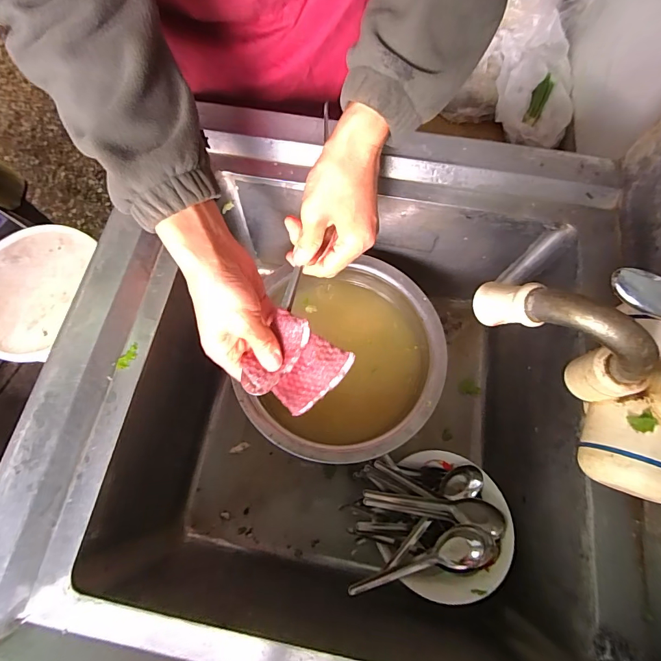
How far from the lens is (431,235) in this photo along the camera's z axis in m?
0.507

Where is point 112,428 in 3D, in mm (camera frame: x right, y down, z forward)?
(-202, 90, 361)

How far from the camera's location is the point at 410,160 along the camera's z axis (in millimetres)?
442

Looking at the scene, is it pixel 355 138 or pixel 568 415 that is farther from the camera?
pixel 568 415

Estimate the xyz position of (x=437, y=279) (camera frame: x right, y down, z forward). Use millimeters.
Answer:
(168, -81, 617)

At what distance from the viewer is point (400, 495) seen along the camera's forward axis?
0.471m

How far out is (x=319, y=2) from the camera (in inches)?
17.30

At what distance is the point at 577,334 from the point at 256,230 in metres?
0.426

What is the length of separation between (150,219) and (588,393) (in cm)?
37.2

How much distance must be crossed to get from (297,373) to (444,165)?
0.287m

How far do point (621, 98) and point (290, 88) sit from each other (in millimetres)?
533

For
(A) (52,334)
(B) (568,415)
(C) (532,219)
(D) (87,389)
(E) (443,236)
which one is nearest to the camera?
(D) (87,389)

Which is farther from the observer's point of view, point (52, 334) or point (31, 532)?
point (52, 334)

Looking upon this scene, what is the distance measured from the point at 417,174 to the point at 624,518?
1.261 feet

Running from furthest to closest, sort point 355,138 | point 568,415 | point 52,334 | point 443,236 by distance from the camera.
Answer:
point 52,334
point 443,236
point 568,415
point 355,138

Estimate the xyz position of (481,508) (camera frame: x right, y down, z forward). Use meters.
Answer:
(0.177, 0.208, 0.477)

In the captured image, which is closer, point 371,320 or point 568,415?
point 568,415

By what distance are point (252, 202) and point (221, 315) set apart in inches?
8.45

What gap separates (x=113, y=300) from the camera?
1.261 ft

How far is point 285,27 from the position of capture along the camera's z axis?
17.60 inches

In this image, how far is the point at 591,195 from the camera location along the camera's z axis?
1.427 feet

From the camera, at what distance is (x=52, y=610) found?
1.047 feet

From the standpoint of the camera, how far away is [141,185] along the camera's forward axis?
11.96 inches
